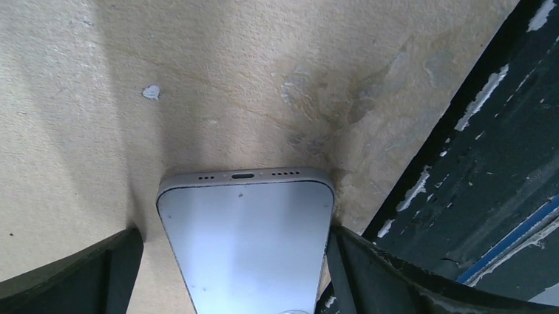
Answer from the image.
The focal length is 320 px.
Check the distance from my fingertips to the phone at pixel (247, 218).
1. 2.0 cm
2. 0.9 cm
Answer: 1.
